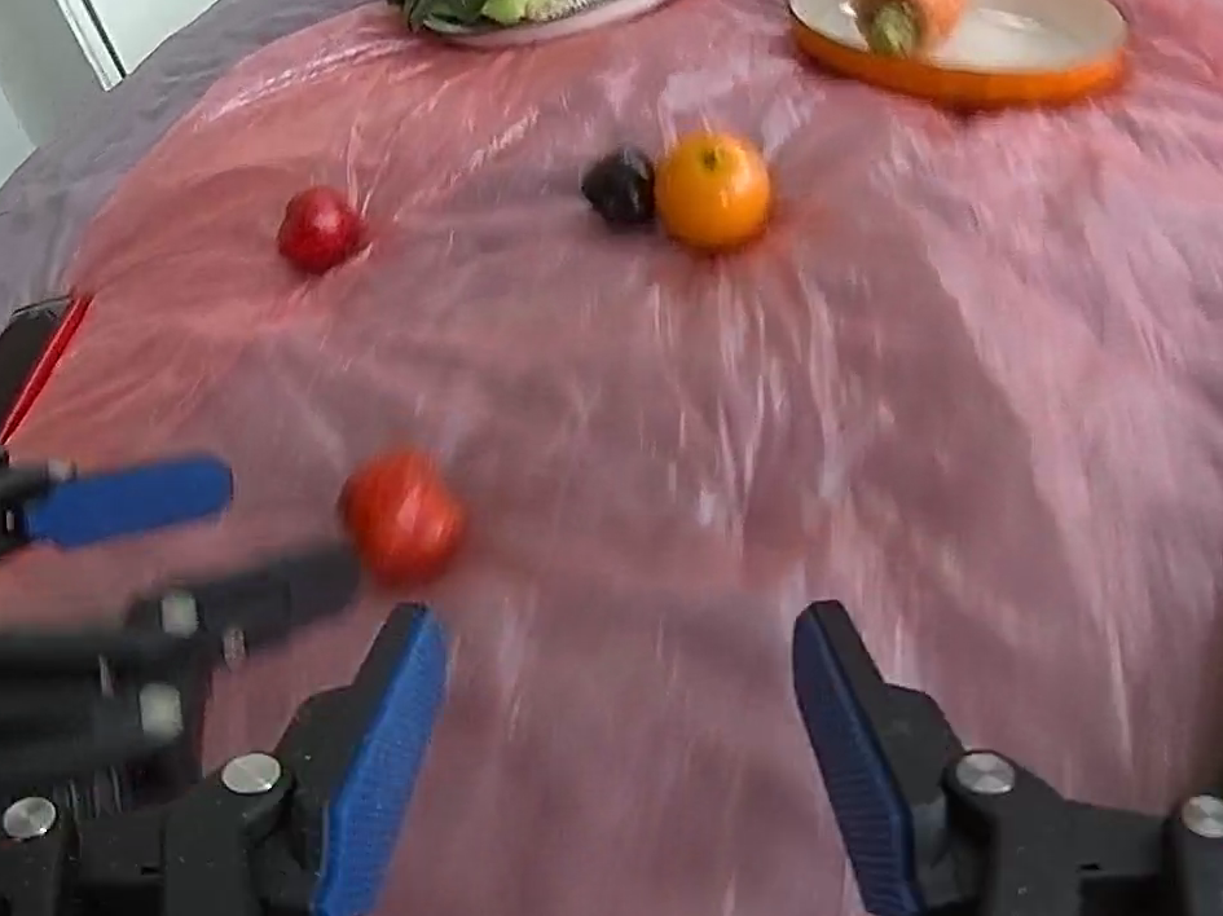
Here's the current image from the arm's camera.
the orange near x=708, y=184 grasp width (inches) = 1.5
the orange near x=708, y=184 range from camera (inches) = 9.7
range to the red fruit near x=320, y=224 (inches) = 11.4
